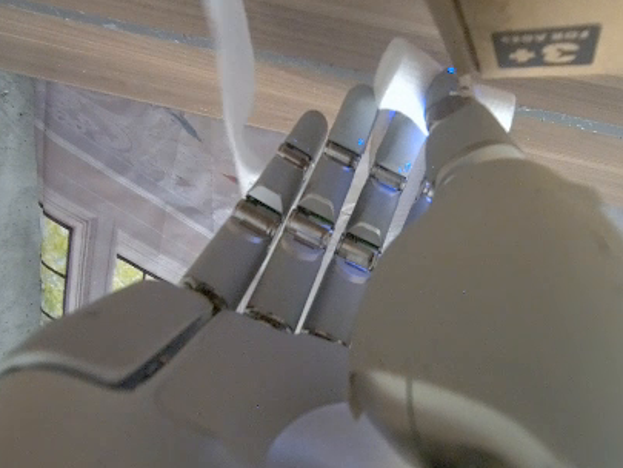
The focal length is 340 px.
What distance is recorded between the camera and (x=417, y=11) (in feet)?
0.620

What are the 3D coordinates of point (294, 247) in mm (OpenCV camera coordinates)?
(-5, 4, 111)

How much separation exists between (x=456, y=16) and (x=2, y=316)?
902mm

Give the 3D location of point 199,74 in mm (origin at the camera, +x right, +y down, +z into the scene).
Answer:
(-114, -151, 376)

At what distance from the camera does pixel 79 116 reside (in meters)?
0.583

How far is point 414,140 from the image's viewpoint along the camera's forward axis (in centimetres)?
13.4

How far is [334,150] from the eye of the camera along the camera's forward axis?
0.419 feet

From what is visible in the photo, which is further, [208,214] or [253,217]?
[208,214]

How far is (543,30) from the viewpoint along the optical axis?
0.072 metres

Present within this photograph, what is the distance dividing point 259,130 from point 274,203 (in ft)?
1.507

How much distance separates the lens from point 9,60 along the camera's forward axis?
50.5 centimetres

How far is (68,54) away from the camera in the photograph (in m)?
0.423

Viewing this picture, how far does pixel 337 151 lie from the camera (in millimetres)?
128

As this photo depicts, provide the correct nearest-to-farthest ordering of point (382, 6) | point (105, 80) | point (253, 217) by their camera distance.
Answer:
1. point (253, 217)
2. point (382, 6)
3. point (105, 80)

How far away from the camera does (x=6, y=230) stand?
2.241ft

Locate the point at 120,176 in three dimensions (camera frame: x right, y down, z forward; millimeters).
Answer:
(-299, -82, 578)

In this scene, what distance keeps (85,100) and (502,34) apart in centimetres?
65.3

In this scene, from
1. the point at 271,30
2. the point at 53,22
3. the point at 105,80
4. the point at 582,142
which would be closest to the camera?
the point at 271,30

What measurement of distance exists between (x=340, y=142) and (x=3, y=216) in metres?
0.784

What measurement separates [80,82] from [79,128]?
7.7 centimetres

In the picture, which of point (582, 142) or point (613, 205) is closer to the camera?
point (582, 142)

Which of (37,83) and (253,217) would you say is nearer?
(253,217)
